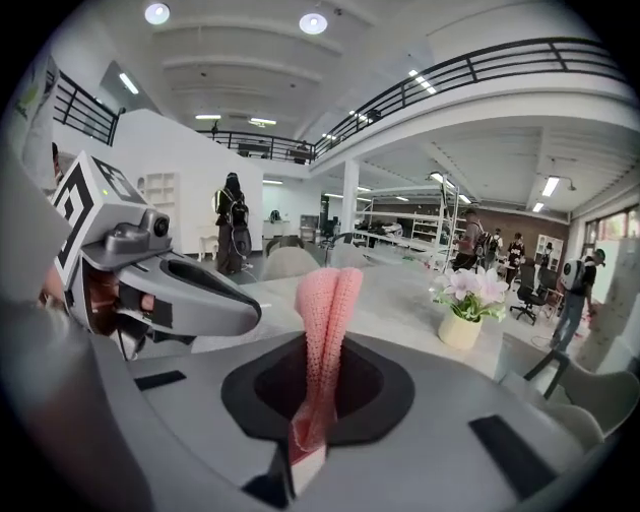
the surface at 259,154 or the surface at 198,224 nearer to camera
the surface at 198,224

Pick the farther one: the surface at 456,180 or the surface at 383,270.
the surface at 456,180

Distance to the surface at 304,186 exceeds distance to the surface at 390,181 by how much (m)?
0.9 meters

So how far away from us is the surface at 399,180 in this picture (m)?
4.2 meters

